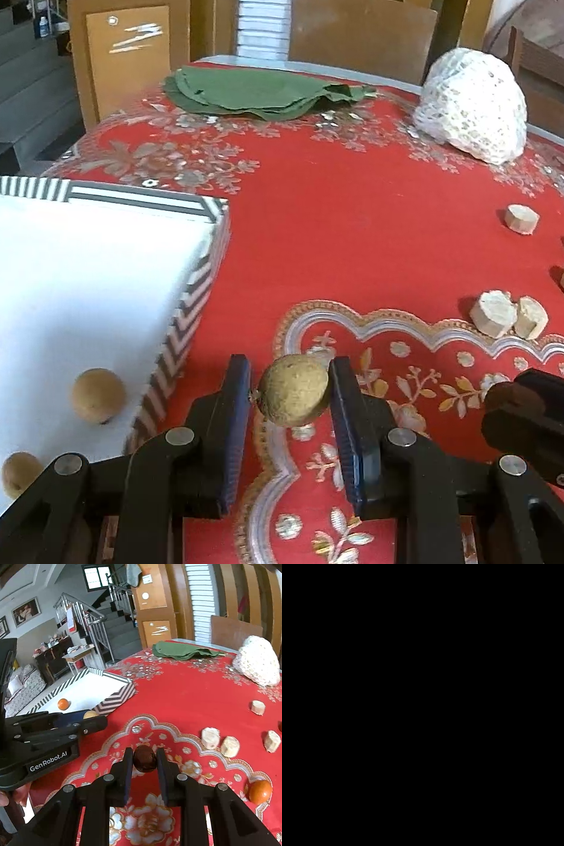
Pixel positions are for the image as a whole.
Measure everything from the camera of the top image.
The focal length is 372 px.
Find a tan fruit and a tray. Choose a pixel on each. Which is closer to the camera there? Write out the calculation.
Tan fruit: at (296, 389), depth ≈ 10.4 cm
Tray: at (196, 302), depth ≈ 19.4 cm
Compare the depths: 10.4 < 19.4
Closer to the camera: tan fruit
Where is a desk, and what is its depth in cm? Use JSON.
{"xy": [383, 224], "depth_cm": 28.6}
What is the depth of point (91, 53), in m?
0.872
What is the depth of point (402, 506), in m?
0.063
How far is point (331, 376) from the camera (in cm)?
10.9
